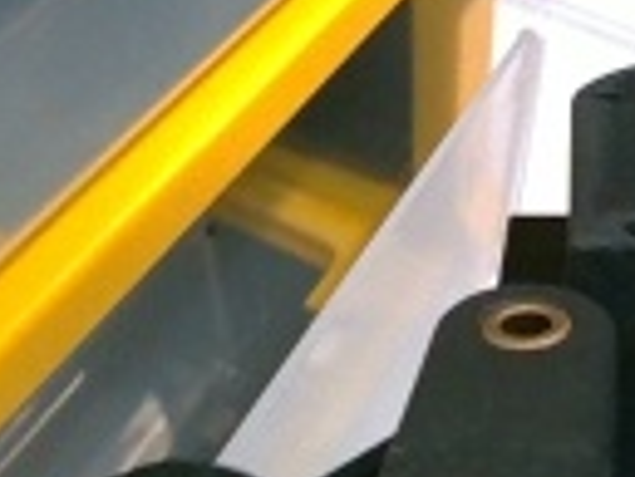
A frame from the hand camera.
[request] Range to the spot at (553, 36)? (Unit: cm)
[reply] 18.3 centimetres
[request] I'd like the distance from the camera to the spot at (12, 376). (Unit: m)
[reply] 0.129 metres
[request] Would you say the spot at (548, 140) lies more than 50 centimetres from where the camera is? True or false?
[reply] False
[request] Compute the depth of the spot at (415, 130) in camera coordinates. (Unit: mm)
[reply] 227 millimetres
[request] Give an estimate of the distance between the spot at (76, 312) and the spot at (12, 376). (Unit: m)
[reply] 0.010 metres
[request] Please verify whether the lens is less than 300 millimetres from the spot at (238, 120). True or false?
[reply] True
